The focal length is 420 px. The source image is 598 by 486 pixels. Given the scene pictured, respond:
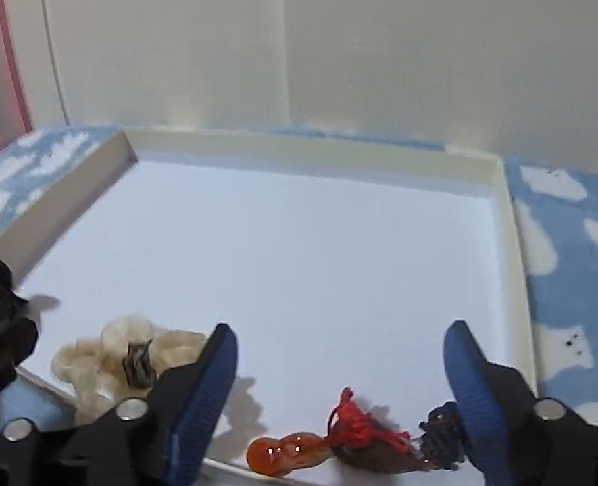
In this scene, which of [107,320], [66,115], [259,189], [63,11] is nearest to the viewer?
[107,320]

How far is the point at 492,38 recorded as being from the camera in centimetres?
29.6

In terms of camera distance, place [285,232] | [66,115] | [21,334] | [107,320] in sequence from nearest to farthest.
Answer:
[21,334] → [107,320] → [285,232] → [66,115]

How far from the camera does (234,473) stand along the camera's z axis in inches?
5.12

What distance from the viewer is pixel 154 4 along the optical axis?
1.164 ft

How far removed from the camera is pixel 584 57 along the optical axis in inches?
10.98

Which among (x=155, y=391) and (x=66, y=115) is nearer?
(x=155, y=391)

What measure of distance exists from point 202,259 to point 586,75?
0.361 metres

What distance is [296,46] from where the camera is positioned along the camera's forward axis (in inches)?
13.75

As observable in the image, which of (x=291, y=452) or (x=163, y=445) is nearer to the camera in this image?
(x=163, y=445)

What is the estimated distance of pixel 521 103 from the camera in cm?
32.3

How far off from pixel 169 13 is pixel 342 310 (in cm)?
33.6

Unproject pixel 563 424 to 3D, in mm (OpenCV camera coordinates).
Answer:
(51, 37, 65)

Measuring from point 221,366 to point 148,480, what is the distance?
41 mm

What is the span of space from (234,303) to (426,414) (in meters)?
0.120

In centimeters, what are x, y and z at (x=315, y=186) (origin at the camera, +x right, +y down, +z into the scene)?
(1.2, -4.2, 31.2)

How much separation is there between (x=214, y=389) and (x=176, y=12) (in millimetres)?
384

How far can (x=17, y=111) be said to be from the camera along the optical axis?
4.137 feet

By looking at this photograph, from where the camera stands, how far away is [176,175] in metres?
0.339

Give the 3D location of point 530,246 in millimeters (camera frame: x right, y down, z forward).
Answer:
(156, 4, 250)

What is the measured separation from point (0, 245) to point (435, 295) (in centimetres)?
29.1

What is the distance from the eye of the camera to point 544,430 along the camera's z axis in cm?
6.5

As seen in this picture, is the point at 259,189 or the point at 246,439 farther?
the point at 259,189
